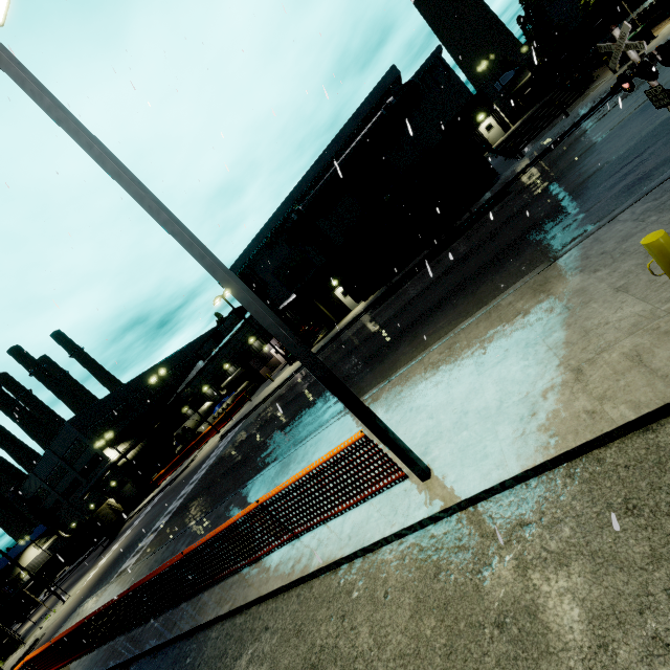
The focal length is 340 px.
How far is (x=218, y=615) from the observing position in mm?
6812

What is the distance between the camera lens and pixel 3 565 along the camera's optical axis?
65812 millimetres

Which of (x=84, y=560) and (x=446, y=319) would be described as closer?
(x=446, y=319)

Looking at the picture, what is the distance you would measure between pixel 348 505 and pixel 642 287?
18.9 feet

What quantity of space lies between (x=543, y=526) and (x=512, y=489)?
62 centimetres

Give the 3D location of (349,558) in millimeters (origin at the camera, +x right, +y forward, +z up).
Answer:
(221, 5242, -3498)

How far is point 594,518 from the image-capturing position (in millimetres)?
3170

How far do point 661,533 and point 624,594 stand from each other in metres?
0.58

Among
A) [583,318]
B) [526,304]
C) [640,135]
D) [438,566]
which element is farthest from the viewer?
[640,135]

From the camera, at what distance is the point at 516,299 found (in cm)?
750

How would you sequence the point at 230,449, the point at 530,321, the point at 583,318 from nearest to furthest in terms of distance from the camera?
the point at 583,318, the point at 530,321, the point at 230,449

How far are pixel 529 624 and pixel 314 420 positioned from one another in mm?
10886

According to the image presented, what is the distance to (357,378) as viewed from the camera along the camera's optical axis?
44.0ft

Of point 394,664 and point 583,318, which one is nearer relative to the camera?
point 394,664

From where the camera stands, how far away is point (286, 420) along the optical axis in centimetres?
1753

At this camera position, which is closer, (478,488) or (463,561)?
(463,561)

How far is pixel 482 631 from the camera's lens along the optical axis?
3154 mm

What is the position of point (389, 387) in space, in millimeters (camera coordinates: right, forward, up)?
(1512, 9219, -1455)

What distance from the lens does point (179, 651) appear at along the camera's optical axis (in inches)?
283

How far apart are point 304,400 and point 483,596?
49.1 feet

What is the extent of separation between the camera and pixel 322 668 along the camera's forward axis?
13.7 feet

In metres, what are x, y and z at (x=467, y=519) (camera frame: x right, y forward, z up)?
(1.67, 4.23, -2.33)

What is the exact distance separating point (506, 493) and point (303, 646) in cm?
355
